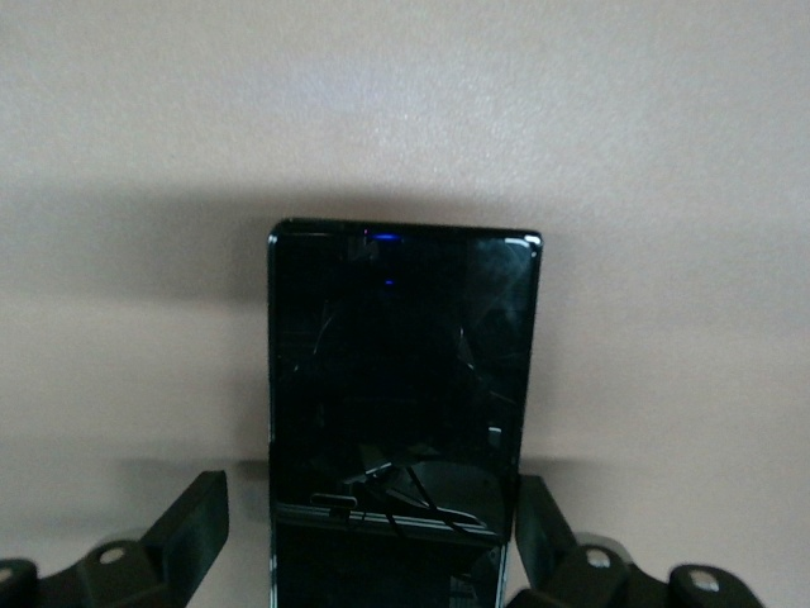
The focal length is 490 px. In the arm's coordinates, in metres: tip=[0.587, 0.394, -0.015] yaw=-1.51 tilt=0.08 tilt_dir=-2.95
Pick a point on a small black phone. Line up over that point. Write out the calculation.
Small black phone: at (403, 322)
Going straight down, the gripper lands at: (375, 484)
Offset right in the picture: about 0.010 m
Offset up in the picture: about 0.063 m
Picture right, in the arm's axes = (cos(yaw), sin(yaw)) = (cos(-1.51), sin(-1.51)) = (0.061, -0.998)
Picture up, in the arm's axes = (-sin(yaw), cos(yaw)) = (0.998, 0.061)
Move = offset right * picture right + offset up * picture up = 0.010 * (0.061, -0.998) + 0.063 * (0.998, 0.061) = (0.063, -0.006) m
New position = tip + move = (0.587, 0.394) + (0.063, -0.006) = (0.650, 0.388) m
Length of the move = sqrt(0.063^2 + (-0.006)^2) = 0.063 m
Lined up before moving (within 0.02 m)? 0.063 >= 0.02, so no
